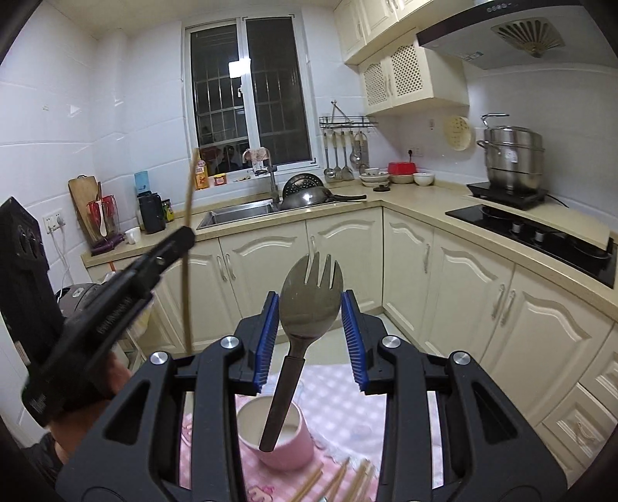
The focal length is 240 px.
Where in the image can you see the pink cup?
(284,438)

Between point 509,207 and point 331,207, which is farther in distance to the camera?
point 331,207

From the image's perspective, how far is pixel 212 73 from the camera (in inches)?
52.47

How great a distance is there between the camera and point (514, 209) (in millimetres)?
584

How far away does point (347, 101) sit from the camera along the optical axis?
1566 mm

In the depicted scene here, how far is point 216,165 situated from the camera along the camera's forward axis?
5.133 ft

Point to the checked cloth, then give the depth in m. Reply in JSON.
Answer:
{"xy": [340, 401], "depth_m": 0.316}

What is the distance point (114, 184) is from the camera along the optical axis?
1.116 m

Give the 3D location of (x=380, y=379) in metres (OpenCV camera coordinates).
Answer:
(0.022, 0.046, 0.065)

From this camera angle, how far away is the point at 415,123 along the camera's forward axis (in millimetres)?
1516

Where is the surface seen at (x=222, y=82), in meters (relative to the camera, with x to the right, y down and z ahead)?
(-0.645, -1.129, 1.379)

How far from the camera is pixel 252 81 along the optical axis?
56.37 inches

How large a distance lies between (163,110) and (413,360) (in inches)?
71.39

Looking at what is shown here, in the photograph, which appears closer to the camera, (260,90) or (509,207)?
(509,207)

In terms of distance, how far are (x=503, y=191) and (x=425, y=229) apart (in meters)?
0.388

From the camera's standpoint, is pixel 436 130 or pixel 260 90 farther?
pixel 260 90

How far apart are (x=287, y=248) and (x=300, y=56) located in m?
1.448

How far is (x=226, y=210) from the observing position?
4.819ft

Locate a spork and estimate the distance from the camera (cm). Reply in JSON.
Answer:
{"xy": [309, 297], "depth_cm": 12.3}

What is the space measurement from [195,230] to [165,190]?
1.913 ft
